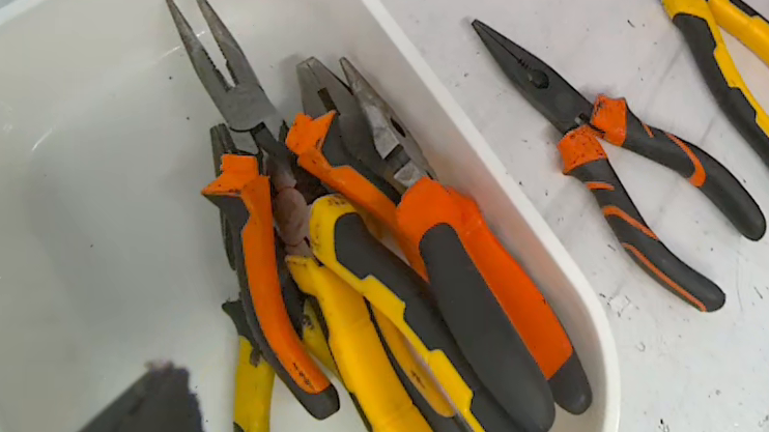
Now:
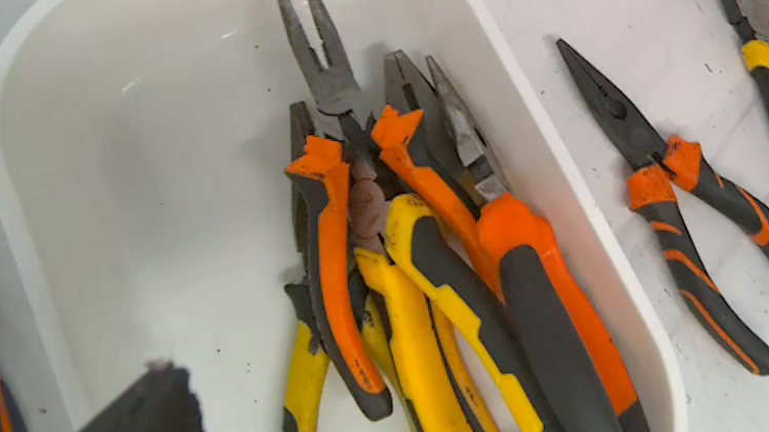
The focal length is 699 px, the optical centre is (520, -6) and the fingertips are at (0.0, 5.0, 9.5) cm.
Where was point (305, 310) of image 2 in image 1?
[243, 325]
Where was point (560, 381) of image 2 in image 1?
[484, 348]
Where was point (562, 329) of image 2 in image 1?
[480, 298]
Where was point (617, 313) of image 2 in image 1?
[544, 274]
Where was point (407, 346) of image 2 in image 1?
[345, 341]
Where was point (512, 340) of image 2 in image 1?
[436, 317]
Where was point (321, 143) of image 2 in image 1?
[236, 160]
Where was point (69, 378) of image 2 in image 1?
out of view
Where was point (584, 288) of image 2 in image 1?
[515, 256]
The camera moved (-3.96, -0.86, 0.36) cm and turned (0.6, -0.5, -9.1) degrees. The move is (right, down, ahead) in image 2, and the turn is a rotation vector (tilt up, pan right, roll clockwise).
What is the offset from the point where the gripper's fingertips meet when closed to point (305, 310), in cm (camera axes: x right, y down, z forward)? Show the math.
Same point in image 1: (243, 325)
Lens distortion: small
With the camera's turn undone = (243, 325) rotated by (-0.6, 0.5, 9.1) degrees = (199, 285)
Shift in x = 199 - 305 = -106 px
Pixels from centre = 199 - 520 = -321 px
Depth = (focal length * move right - pixels from centre * move ahead) / shift = (699 * (-3.96) - (-321) * 0.36) / (-106) = (-2768.04 - (-115.56)) / (-106) = -2652.48 / (-106) = 25.0 cm
Right of the camera ≈ -7.8 cm
Down from the camera ≈ 10.6 cm
Offset = (right, down, depth) - fingertips = (-7.8, 10.6, 25.0) - (0.0, 5.0, 9.5) = (-7.8, 5.6, 15.5) cm
Would the fingertips close on that exact spot? no
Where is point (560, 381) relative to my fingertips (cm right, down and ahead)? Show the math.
Same point in image 1: (484, 348)
Lens distortion: small
With the camera's turn undone = (484, 348) rotated by (-0.6, 0.5, 9.1) degrees = (434, 347)
Shift in x = 434 - 560 = -126 px
Pixels from centre = 434 - 520 = -86 px
Depth = (focal length * move right - pixels from centre * move ahead) / shift = (699 * (-3.96) - (-86) * 0.36) / (-126) = (-2768.04 - (-30.96)) / (-126) = -2737.08 / (-126) = 21.7 cm
Right of the camera ≈ 1.2 cm
Down from the camera ≈ 11.3 cm
Offset = (right, down, depth) - fingertips = (1.2, 11.3, 21.7) - (0.0, 5.0, 9.5) = (1.2, 6.3, 12.2) cm
Would the fingertips close on that exact spot? no
